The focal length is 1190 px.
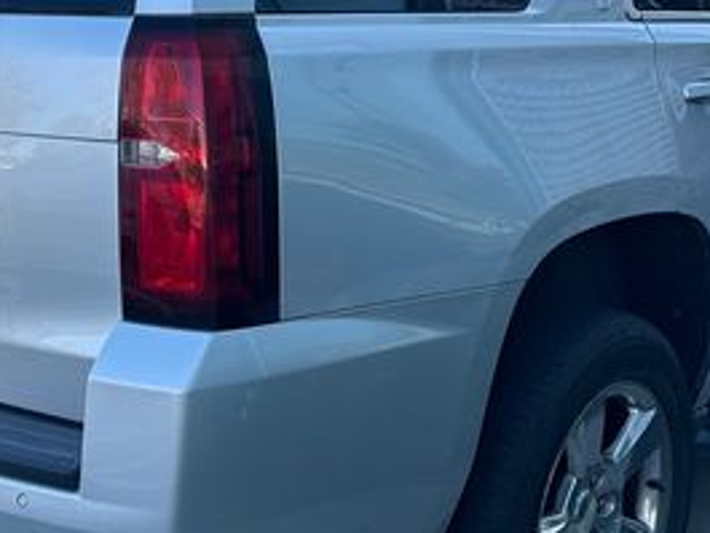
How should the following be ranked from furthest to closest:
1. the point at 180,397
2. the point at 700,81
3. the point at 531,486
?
1. the point at 700,81
2. the point at 531,486
3. the point at 180,397

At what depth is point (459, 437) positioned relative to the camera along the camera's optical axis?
2.14m

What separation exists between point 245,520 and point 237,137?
0.60m

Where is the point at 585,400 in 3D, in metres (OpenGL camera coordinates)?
(0.46, -0.26, -2.43)

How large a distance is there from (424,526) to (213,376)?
595 mm

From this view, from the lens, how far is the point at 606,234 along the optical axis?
2.65 metres

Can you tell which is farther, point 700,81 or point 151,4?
point 700,81

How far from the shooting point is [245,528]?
1881mm

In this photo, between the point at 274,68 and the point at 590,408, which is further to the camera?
the point at 590,408

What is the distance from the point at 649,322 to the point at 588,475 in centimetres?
48

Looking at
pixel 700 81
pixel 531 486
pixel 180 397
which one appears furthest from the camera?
pixel 700 81

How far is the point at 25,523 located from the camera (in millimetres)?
1899

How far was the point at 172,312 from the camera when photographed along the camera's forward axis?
5.86 ft

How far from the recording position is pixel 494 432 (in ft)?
7.54

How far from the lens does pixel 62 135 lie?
5.95 ft

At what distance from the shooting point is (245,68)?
177cm

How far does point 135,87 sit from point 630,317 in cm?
129

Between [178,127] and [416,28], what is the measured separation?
528mm

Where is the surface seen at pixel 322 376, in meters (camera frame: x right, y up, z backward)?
(-0.05, -0.17, -1.88)

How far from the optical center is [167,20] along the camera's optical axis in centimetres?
176

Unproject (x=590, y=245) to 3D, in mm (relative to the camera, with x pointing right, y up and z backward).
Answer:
(511, 49, -2629)

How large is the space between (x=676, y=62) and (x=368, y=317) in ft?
3.76

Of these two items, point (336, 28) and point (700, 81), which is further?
point (700, 81)
